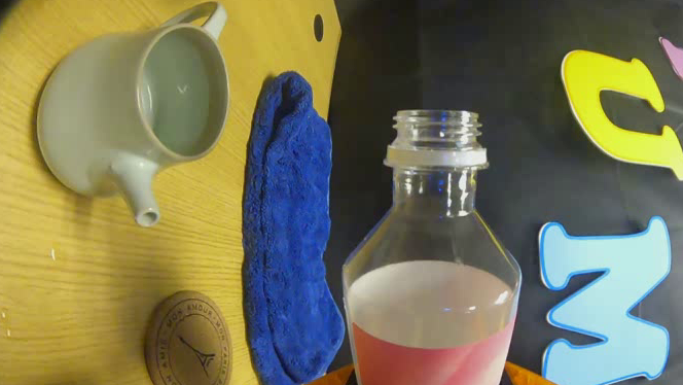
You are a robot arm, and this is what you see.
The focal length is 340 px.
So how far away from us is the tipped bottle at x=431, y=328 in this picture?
8 cm
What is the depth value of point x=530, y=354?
37 cm
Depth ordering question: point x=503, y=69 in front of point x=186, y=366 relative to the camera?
No
